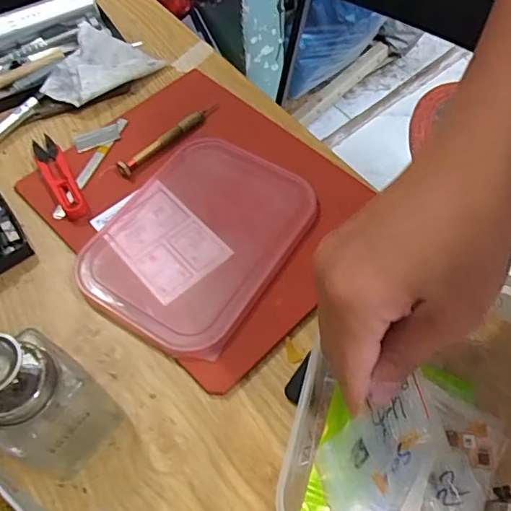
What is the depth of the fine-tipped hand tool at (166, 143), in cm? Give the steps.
Edges: (121, 174), (213, 105)
True size across the line of sight ≈ 9.8 cm
Size in the image = √((213 − 121)² + (174 − 105)²) = 115 px
Focal length ≈ 510 px
Depth = focal length × true size ÷ size in the image = 510 × 9.8 ÷ 115 = 43.5 cm
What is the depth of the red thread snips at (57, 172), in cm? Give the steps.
Edges: (44, 135), (82, 217)
True size across the line of sight ≈ 7.4 cm
Size in the image = √((82 − 44)² + (217 − 135)²) = 90 px
Depth = focal length × true size ÷ size in the image = 510 × 7.4 ÷ 90 = 41.9 cm
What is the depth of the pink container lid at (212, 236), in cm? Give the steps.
Edges: (258, 156), (130, 330)
True size across the line of sight ≈ 16.3 cm
Size in the image = √((258 − 130)² + (330 − 156)²) = 216 px
Depth = focal length × true size ÷ size in the image = 510 × 16.3 ÷ 216 = 38.5 cm
